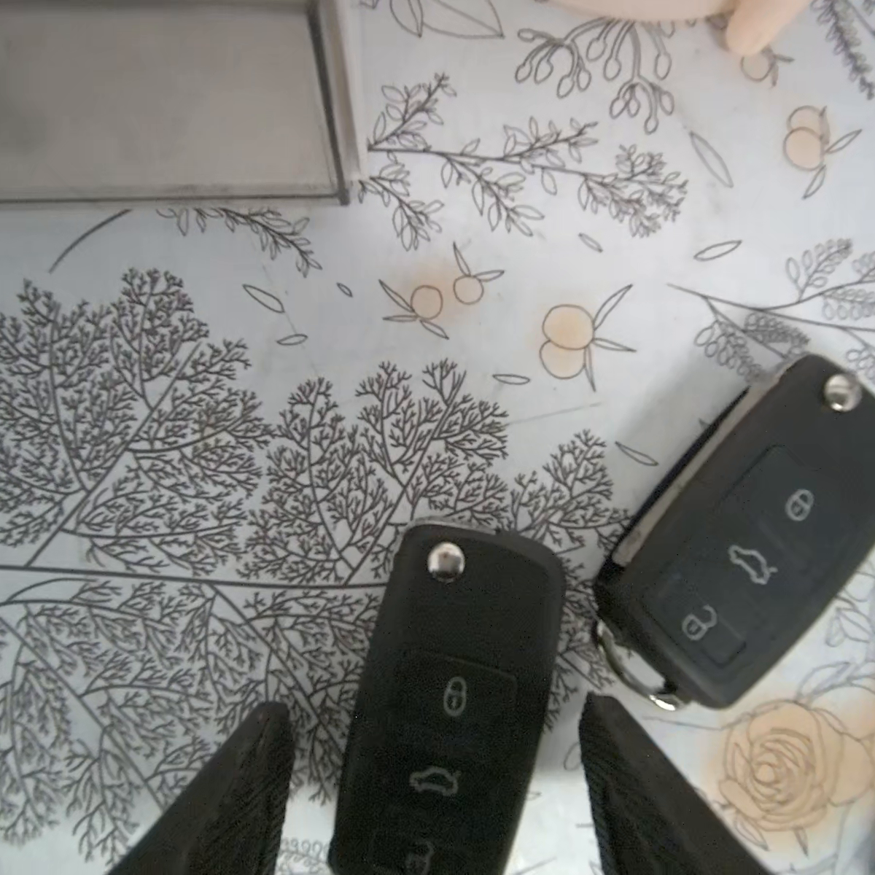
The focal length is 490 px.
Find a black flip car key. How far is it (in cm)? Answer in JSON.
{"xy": [448, 720], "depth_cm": 8.6}
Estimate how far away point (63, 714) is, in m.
0.096
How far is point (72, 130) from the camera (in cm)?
7.6
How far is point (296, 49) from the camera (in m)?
0.065
